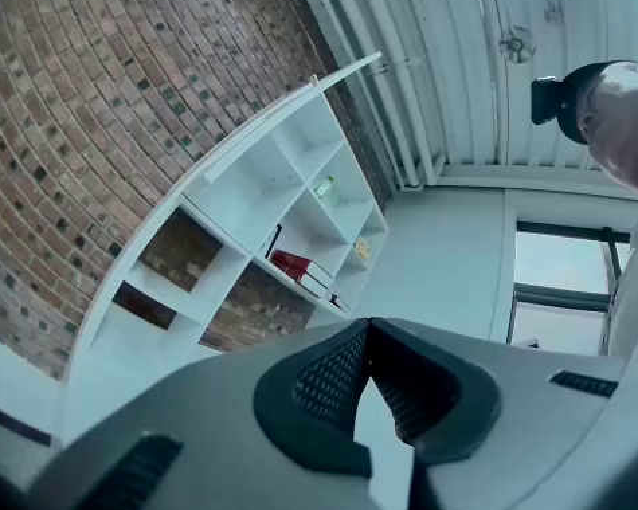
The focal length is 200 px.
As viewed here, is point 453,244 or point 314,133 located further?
point 453,244

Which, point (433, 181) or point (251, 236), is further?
point (433, 181)

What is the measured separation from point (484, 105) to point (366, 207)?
1.27m

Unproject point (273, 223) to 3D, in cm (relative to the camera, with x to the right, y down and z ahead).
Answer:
(-15.8, -10.5, 69.8)

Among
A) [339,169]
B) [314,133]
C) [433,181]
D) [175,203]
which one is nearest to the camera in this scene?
[175,203]

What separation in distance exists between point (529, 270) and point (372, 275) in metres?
1.35

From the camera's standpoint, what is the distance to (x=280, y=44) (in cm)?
75.0

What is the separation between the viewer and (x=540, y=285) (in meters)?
1.03

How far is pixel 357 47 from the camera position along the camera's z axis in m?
0.86

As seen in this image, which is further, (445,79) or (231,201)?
(445,79)

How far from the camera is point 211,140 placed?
2.410 ft

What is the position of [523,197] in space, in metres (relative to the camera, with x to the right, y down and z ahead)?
(1.626, -0.411, 1.085)

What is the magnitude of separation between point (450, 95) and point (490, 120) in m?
0.39

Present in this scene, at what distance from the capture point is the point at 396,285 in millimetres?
1394

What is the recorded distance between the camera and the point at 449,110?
1.15 meters

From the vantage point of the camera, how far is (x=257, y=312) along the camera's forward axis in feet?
3.51

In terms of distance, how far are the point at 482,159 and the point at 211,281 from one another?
2.13m

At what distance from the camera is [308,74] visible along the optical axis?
920 millimetres

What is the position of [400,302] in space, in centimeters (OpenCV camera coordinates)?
(54.5, 33.9, 131.1)

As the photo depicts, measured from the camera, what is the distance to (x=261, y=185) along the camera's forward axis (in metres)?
0.87

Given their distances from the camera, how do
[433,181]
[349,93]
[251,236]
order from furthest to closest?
[433,181], [349,93], [251,236]

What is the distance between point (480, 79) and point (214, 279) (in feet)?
6.43

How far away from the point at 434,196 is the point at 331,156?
1.30m
